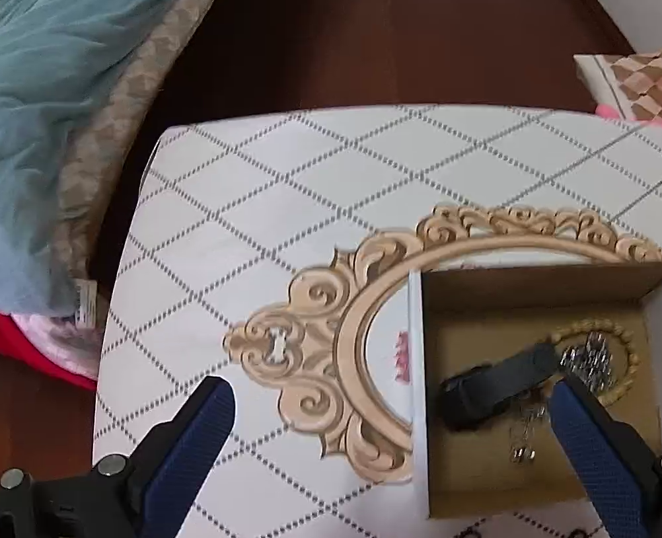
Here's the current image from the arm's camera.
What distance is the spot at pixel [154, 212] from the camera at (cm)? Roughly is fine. About 33 cm from the camera.
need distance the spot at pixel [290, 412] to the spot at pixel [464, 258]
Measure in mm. Estimated: 159 mm.
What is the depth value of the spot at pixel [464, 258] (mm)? It's about 274 mm away.
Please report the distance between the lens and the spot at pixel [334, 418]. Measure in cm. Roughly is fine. Roughly 24 cm.
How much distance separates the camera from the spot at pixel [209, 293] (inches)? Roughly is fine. The depth is 12 in.
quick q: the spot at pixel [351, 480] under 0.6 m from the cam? Yes
